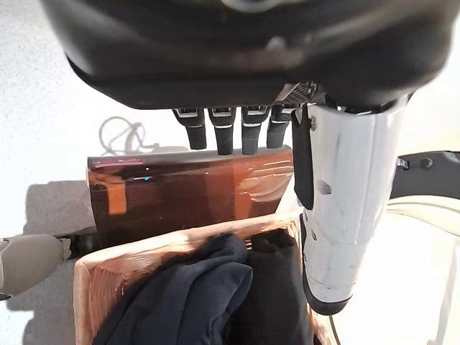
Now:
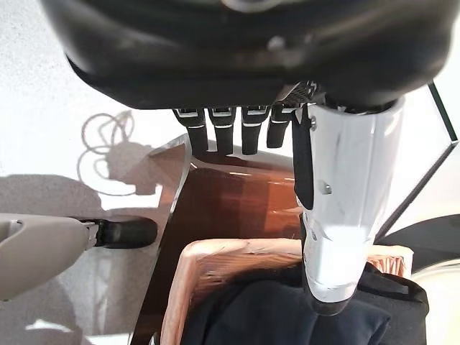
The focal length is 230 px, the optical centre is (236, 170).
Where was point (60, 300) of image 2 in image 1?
[58, 309]
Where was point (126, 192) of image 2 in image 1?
hidden
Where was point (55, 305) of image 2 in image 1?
[55, 314]
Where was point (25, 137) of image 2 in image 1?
out of view
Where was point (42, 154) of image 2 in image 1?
[3, 188]
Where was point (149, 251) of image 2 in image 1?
hidden
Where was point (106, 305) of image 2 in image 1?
hidden
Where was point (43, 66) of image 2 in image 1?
out of view
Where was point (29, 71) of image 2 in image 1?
out of view
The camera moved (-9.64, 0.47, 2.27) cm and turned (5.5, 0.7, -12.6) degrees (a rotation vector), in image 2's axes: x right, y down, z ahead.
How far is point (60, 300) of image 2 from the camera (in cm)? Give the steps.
Match in image 1: (58, 309)
Lens distortion: small
Corrected for the turn = (58, 309) rotated by (-5.5, -0.7, 12.6) degrees = (13, 296)
Shift in x = 13 − 60 = -47 px
Pixels from centre = 13 − 236 = -223 px
Depth = (focal length × move right − pixels from centre × move ahead) / shift = (230 × (-9.64) − (-223) × 2.27) / (-47) = (-2217.2 − (-506.21)) / (-47) = -1710.99 / (-47) = 36.4 cm
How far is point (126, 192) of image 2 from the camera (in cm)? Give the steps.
Match in image 1: hidden, so can't triangulate
Depth by eye ≈ 40.3 cm
